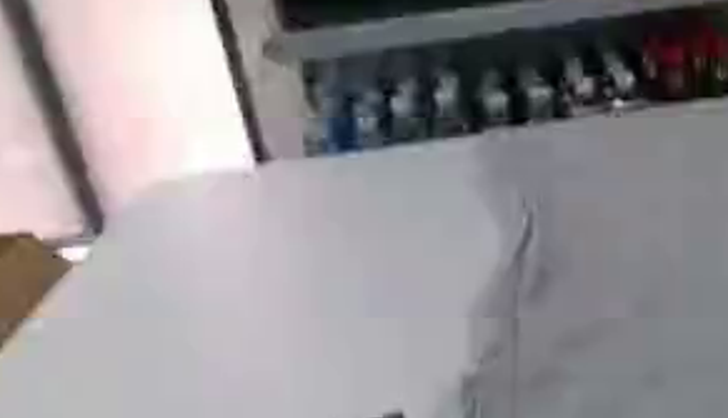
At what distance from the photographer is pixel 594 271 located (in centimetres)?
38.5

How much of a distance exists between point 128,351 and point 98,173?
71.73 inches

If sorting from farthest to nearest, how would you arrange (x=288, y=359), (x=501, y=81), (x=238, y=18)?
(x=501, y=81) > (x=238, y=18) > (x=288, y=359)

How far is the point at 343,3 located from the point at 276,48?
126mm

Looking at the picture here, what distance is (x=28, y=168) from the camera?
85.74 inches

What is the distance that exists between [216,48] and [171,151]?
284 millimetres

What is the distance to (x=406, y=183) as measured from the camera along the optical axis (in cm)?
52.9

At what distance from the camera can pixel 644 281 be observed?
366 mm

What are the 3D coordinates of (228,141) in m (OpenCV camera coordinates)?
(-0.313, -0.161, 2.087)

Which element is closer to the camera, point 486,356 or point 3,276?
point 486,356

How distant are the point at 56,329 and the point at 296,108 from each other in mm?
1067

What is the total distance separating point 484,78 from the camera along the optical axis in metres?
1.45

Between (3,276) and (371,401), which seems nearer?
(371,401)

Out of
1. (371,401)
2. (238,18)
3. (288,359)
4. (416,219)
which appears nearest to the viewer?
(371,401)

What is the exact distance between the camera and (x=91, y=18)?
200.3 cm

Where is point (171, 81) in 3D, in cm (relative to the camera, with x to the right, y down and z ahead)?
(-43.3, -29.4, 204.1)

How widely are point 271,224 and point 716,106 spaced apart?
1.016 ft

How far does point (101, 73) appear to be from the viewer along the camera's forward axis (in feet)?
6.73

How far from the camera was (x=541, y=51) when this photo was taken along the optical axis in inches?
59.14

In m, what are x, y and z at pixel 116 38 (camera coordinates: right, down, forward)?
(-0.545, -0.383, 2.015)

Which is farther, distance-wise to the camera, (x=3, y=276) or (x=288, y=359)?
(x=3, y=276)

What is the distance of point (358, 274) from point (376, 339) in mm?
66

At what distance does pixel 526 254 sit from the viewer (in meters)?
0.41
